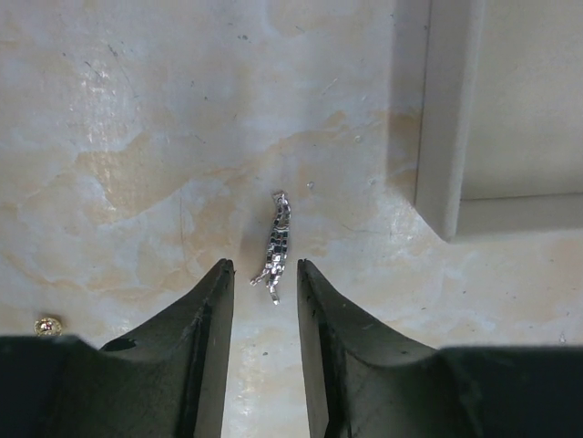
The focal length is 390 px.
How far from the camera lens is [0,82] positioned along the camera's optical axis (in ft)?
0.43

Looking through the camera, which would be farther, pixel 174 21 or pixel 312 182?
pixel 312 182

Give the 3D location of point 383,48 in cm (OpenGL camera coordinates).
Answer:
(3.1, 5.7, -13.5)

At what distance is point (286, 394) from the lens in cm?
19.6

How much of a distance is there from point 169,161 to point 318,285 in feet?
0.24

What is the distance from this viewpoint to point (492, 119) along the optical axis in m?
0.14

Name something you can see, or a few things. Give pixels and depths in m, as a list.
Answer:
- marbled table [54,136]: 0.139 m

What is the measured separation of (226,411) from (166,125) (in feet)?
0.48

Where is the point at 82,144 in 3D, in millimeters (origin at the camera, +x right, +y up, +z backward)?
(-78, 28, -141)

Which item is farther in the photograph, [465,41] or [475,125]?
[475,125]

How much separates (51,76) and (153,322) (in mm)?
101

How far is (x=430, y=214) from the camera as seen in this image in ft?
0.47

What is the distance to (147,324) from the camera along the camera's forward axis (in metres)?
0.09

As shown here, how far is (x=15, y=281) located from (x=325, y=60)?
15.8cm

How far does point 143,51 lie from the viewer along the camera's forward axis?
130 millimetres

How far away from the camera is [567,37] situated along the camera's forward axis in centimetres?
13.5

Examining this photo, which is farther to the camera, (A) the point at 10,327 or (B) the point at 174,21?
(A) the point at 10,327

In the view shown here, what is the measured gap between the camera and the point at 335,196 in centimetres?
15.5
